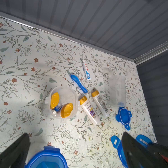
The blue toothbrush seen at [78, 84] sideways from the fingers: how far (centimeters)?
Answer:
2.1cm to the right.
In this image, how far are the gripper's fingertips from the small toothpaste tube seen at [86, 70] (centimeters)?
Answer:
38.5cm.
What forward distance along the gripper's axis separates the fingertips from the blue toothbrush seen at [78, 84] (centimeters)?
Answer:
31.1cm.
